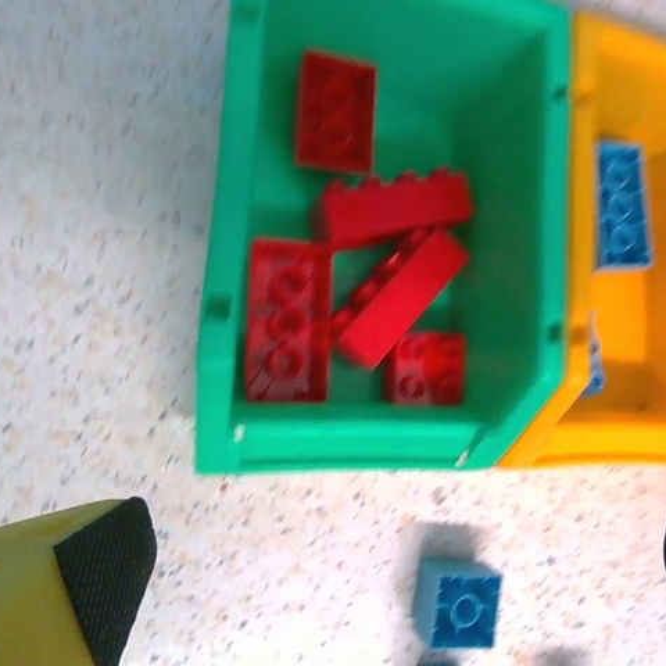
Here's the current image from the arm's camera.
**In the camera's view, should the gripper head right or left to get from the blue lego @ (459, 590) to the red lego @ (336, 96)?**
left

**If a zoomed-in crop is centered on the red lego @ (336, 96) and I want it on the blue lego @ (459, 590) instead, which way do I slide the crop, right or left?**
right

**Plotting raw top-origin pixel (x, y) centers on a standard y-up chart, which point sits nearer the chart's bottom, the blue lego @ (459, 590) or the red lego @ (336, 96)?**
the red lego

